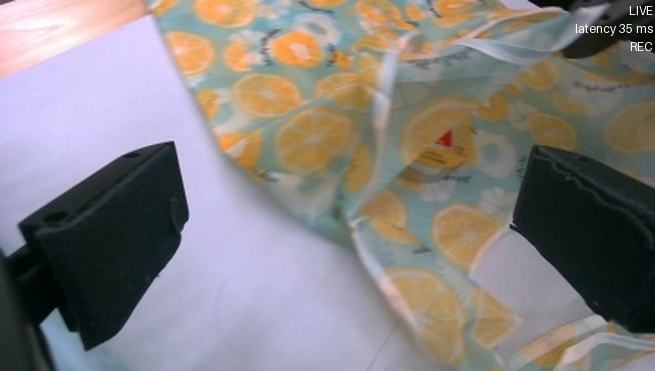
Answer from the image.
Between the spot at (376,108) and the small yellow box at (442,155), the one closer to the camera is the spot at (376,108).
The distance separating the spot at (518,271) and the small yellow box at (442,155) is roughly 9.6 cm.
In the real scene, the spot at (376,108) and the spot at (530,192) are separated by 10.8 cm, point to point.
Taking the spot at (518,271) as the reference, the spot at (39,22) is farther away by 5.2 cm.
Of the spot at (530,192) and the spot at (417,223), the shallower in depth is the spot at (530,192).
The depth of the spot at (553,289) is 22.9 cm.
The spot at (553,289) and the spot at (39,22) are 45.5 cm apart.
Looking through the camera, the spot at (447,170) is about 24.6 cm away.
